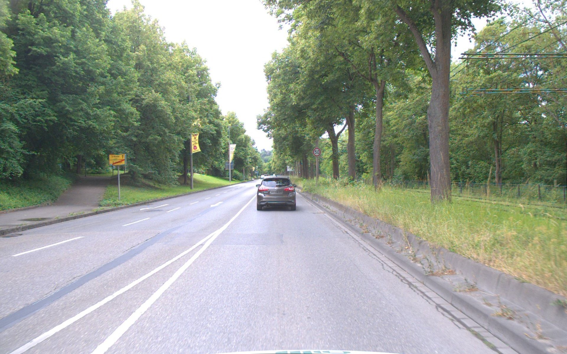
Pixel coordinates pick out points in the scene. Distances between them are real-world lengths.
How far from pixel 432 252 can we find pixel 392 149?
7187 cm

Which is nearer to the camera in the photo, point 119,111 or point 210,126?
point 119,111

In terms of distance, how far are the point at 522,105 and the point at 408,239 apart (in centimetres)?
3165

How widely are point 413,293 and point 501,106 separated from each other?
3349 cm

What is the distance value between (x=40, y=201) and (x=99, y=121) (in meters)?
5.18

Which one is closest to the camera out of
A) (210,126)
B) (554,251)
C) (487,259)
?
(554,251)

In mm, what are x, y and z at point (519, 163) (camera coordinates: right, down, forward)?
(17787, -803, 36726)

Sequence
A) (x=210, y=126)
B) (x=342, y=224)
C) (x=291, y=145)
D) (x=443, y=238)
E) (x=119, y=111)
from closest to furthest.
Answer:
(x=443, y=238) < (x=342, y=224) < (x=119, y=111) < (x=210, y=126) < (x=291, y=145)

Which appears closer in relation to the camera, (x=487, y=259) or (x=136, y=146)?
(x=487, y=259)

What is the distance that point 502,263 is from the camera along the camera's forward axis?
6070 millimetres

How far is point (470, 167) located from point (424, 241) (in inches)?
1537

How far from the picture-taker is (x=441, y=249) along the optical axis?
766cm

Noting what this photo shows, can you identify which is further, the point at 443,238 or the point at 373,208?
the point at 373,208

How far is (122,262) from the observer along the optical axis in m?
8.50

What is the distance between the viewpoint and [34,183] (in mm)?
31519

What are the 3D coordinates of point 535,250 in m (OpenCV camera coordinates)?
(2.79, 0.82, 5.37)

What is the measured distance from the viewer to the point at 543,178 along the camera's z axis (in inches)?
1325

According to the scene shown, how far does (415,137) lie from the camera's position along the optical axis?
54230 millimetres

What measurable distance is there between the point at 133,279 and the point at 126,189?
1315 inches

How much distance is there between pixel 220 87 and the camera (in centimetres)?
6162

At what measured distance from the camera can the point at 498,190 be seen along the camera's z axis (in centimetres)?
3550

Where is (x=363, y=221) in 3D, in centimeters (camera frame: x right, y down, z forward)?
(224, 133, 1412)

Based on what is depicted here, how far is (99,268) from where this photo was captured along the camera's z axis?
309 inches
